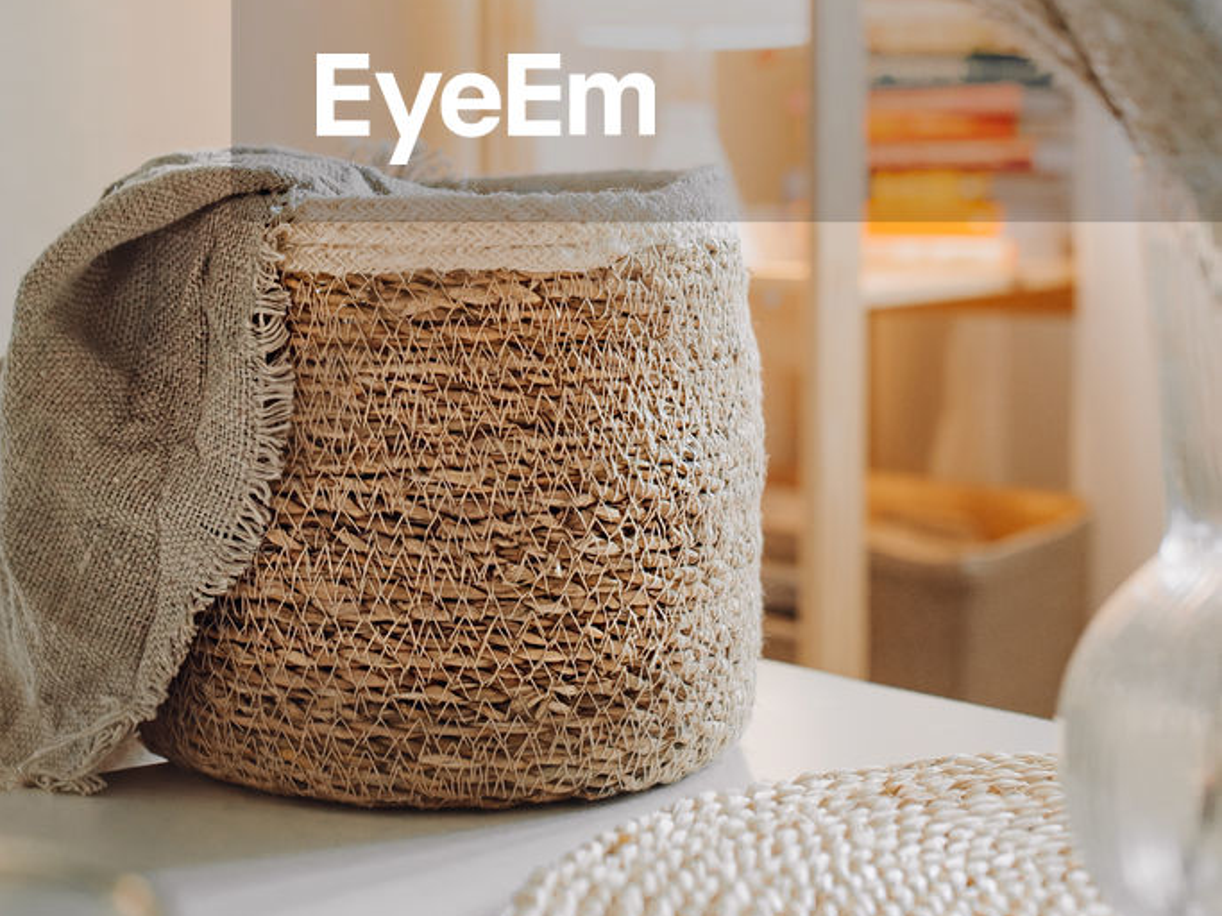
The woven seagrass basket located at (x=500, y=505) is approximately 17.0 cm in width.
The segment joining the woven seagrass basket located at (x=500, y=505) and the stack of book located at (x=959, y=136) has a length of 104.5 cm.
